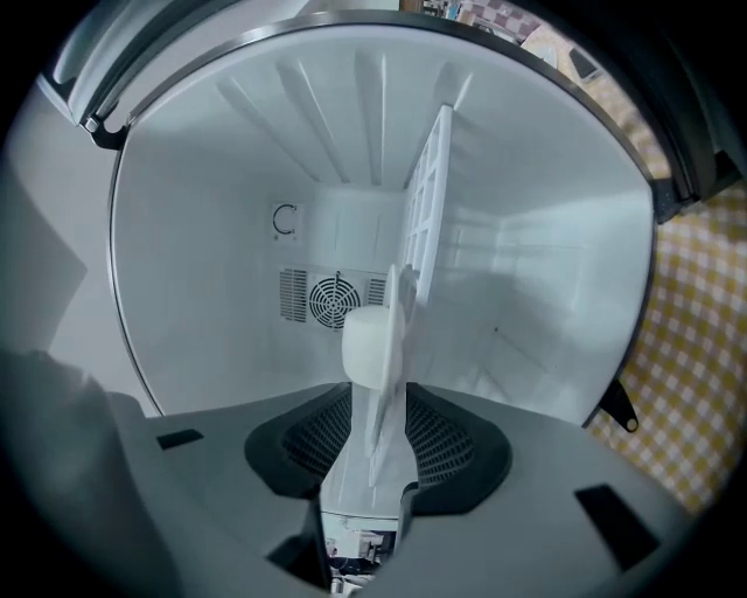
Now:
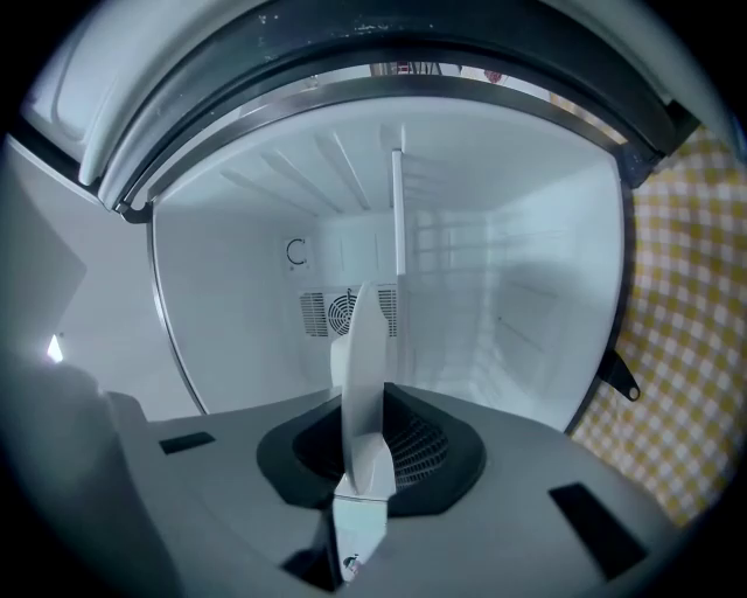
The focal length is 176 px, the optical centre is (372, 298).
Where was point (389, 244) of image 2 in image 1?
[393, 230]
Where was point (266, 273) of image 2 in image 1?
[246, 239]
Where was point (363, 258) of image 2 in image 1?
[361, 240]
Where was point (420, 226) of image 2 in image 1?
hidden
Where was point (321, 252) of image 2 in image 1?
[314, 225]
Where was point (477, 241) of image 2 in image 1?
[487, 244]
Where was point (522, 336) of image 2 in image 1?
[521, 352]
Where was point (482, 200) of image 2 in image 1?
[504, 201]
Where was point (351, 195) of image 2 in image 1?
[367, 159]
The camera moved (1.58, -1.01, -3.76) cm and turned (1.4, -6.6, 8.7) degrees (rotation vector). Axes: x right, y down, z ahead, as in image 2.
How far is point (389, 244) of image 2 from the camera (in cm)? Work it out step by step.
Same point in image 1: (393, 230)
Lens distortion: small
Without the rotation = (393, 230) rotated by (-1.4, 6.6, -8.7) degrees = (403, 230)
Shift in x = 403 - 389 = 14 px
Pixels from centre = 403 - 372 = 31 px
Depth = (focal length × move right - pixels from centre × move ahead) / shift = (176 × 1.58 - 31 × (-3.76)) / 14 = (278.08 - (-116.56)) / 14 = 394.64 / 14 = 28.2 cm
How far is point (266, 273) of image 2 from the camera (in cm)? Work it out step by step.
Same point in image 1: (246, 239)
Lens distortion: too large to triangulate
Depth ≈ 27.1 cm
